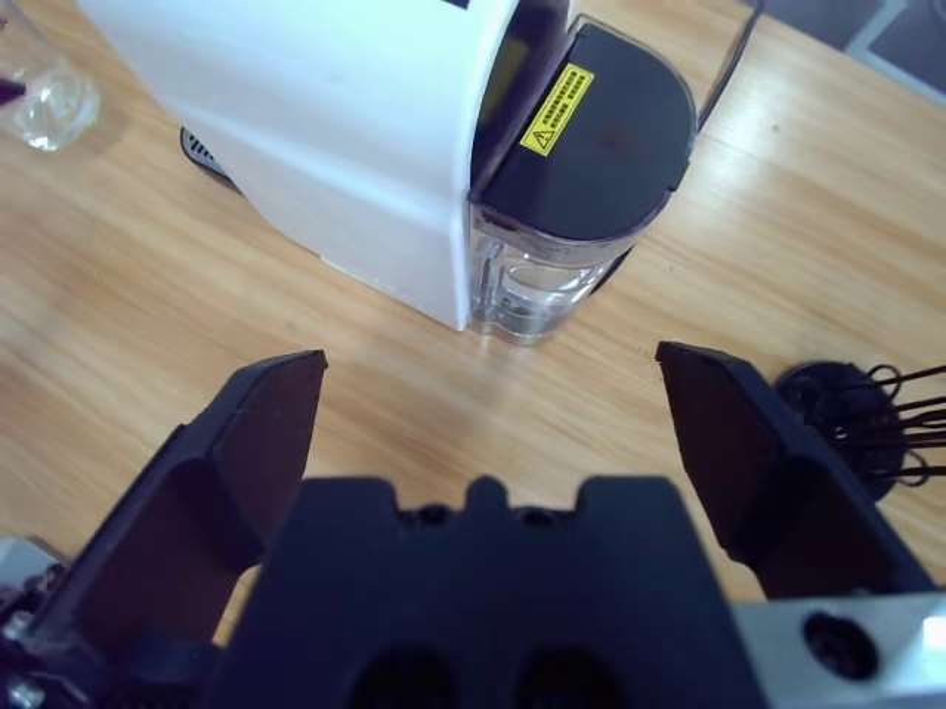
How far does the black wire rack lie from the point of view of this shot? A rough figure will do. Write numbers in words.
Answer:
thirty-two centimetres
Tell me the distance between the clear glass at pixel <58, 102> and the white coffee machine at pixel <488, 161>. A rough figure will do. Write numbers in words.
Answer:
forty-five centimetres
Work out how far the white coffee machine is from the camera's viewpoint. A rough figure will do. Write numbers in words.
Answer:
seventeen centimetres
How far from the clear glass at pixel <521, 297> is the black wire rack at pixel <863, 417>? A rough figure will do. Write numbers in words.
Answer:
twenty-eight centimetres
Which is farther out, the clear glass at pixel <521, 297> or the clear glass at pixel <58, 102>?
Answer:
the clear glass at pixel <58, 102>
